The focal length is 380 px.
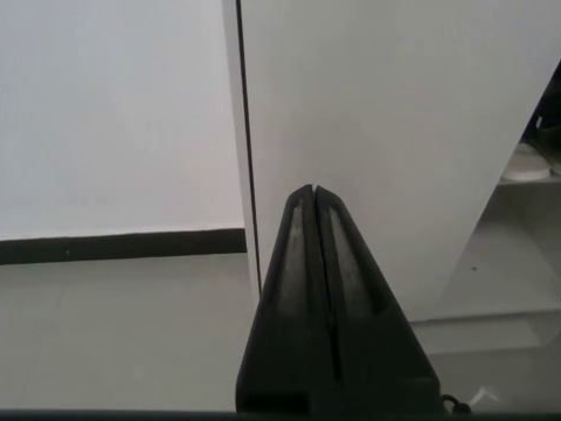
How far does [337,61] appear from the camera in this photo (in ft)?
0.85

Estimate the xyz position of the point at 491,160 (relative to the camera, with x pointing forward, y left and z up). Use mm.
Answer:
(328, -184, 43)

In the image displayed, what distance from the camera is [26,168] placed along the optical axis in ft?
1.98

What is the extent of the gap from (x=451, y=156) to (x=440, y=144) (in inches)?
0.74

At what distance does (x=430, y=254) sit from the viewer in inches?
16.38

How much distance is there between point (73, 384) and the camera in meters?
0.60

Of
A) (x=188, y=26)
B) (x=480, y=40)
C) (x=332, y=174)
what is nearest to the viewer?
(x=480, y=40)

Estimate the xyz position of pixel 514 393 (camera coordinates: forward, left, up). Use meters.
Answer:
(0.609, -0.385, -0.301)

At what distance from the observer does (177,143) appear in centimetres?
58.7

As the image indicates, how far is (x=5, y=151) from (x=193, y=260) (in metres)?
0.35

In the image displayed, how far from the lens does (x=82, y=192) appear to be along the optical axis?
637mm

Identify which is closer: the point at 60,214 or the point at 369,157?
the point at 369,157

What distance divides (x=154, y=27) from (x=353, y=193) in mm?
340

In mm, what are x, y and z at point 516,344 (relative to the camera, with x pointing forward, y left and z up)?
(650, -411, -234)

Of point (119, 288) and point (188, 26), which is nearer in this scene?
point (188, 26)

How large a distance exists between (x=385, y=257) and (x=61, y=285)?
0.60 m

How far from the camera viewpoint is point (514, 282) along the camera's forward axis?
1.915 feet

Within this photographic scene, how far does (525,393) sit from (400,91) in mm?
597

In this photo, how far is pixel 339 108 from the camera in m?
0.28

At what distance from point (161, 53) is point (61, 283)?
47.3 centimetres

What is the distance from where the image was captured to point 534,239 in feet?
2.07

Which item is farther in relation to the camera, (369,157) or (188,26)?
(188,26)

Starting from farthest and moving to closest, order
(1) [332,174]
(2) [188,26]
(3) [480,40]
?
(2) [188,26], (1) [332,174], (3) [480,40]
